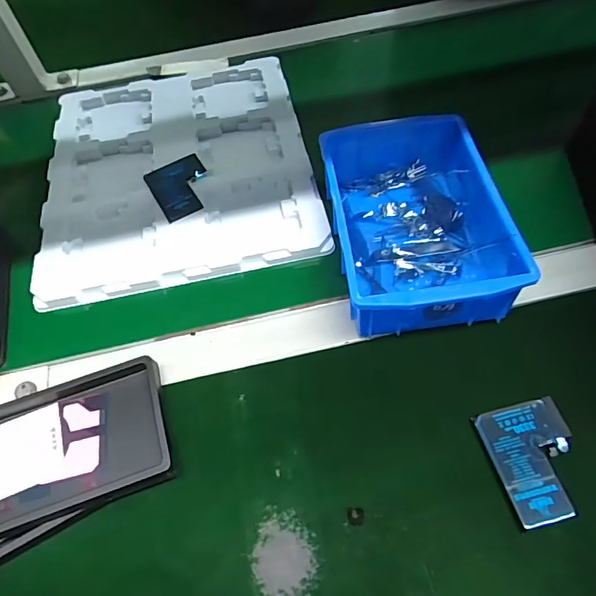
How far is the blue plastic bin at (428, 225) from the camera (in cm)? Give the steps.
Endpoints: (414, 116), (455, 325)
Real size: about 18.2 cm
Size in the image = sqrt((455 - 414)^2 + (325 - 116)^2) = 213 px
Focal length: about 470 px
Depth = focal length * real size / size in the image = 470 * 18.2 / 213 = 40.2 cm
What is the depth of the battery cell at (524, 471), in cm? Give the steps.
Endpoints: (511, 406), (565, 520)
Real size: about 8.6 cm
Size in the image = sqrt((565 - 511)^2 + (520 - 406)^2) = 126 px
Depth = focal length * real size / size in the image = 470 * 8.6 / 126 = 32.1 cm
